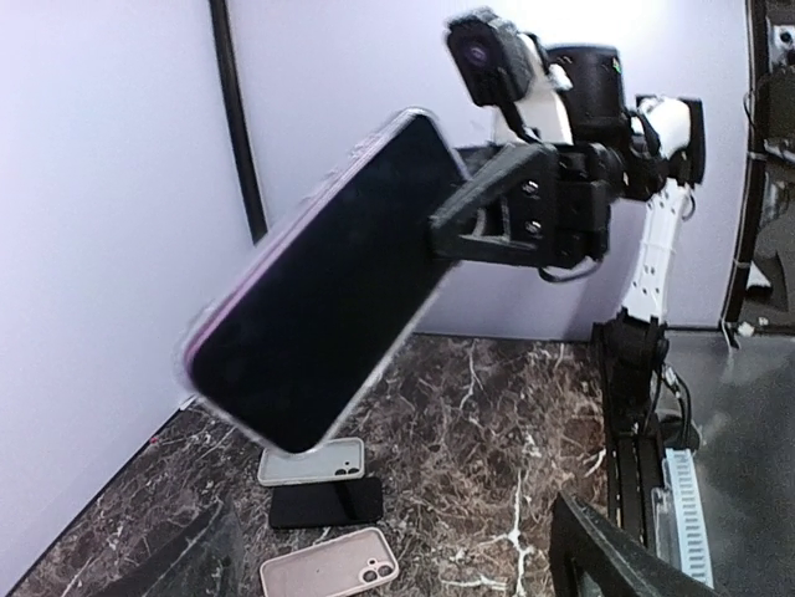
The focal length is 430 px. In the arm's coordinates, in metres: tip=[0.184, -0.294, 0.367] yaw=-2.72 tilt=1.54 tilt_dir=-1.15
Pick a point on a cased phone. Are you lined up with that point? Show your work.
Cased phone: at (317, 292)
Spot straight below the gripper: below the picture
Offset right in the picture ≈ -0.025 m
Offset up in the picture ≈ 0.083 m
Picture right, in the arm's axes = (cos(yaw), sin(yaw)) = (cos(-2.72), sin(-2.72)) = (-0.912, -0.409)
Picture up, in the arm's axes = (-sin(yaw), cos(yaw)) = (0.409, -0.912)
Move = offset right × picture right + offset up × picture up = -0.025 × (-0.912, -0.409) + 0.083 × (0.409, -0.912) = (0.057, -0.065) m
Target = tip + move = (0.184, -0.294) + (0.057, -0.065) = (0.241, -0.359) m
Distance to move = √(0.057² + (-0.065)²) = 0.086 m
Lined up (within 0.02 m)? 0.086 ≥ 0.02, so no
